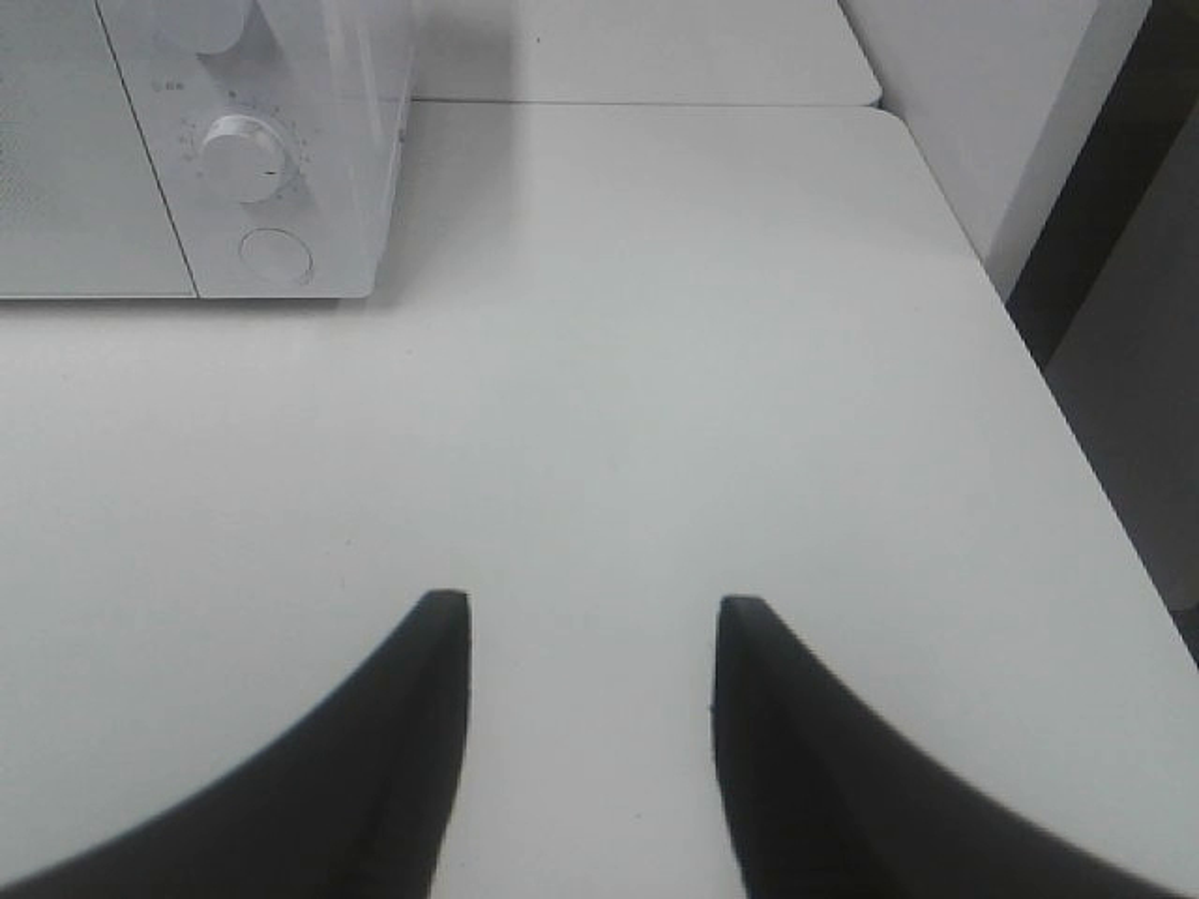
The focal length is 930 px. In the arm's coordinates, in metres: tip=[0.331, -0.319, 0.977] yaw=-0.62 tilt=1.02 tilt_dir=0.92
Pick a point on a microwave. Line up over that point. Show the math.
Microwave: at (190, 152)
Where the gripper would land: below the image
Gap right in the image ~ -0.177 m
Gap up in the image ~ 0.321 m
Image right, in the arm's axes = (cos(yaw), sin(yaw)) = (cos(-0.62), sin(-0.62)) = (0.814, -0.581)
Image up, in the arm's axes = (-sin(yaw), cos(yaw)) = (0.581, 0.814)
Move = gap right * image right + gap up * image up = -0.177 * (0.814, -0.581) + 0.321 * (0.581, 0.814) = (0.042, 0.364) m
Goal = tip + move = (0.331, -0.319) + (0.042, 0.364) = (0.373, 0.045) m
Length of the move = sqrt(0.042**2 + 0.364**2) = 0.366 m
Lined up already (within 0.02 m)? 0.366 >= 0.02, so no
